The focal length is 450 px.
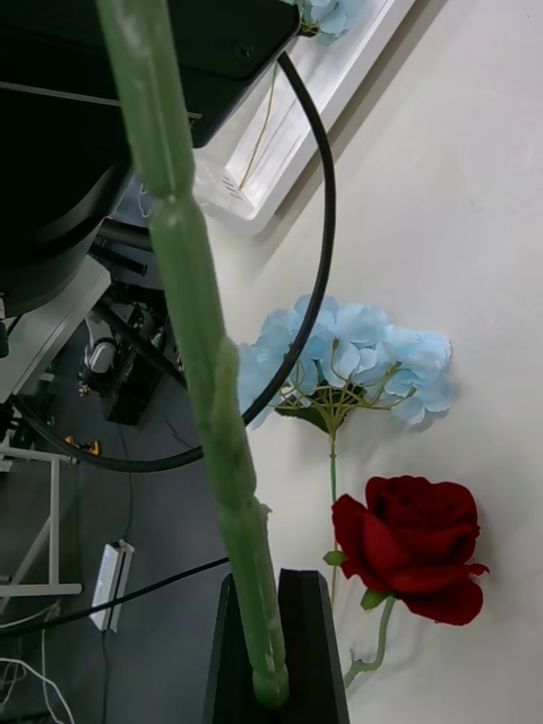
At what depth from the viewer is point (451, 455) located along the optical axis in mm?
304

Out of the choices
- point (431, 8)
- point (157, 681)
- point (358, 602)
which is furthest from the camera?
point (157, 681)

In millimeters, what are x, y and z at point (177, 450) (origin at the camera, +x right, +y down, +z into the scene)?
(-443, 437, 2228)

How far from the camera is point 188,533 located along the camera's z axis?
1.947 meters

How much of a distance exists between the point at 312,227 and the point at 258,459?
267 millimetres

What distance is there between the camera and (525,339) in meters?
0.286

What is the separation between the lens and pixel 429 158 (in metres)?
0.396

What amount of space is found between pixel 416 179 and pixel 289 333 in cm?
21.9

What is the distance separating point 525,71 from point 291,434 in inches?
14.14

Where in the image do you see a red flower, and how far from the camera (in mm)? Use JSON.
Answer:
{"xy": [419, 543], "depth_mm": 240}

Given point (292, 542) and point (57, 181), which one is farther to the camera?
point (292, 542)

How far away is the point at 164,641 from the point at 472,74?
215.1 centimetres

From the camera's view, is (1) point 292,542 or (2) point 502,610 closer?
(2) point 502,610

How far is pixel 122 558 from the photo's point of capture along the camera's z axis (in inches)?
90.48

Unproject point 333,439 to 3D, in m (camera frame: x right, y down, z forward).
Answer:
(0.054, 0.060, 0.354)

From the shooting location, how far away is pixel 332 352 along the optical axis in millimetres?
321

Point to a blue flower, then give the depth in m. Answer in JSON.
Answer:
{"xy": [351, 356], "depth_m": 0.316}

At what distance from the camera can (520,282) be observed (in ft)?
0.979

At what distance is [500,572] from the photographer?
0.260 metres
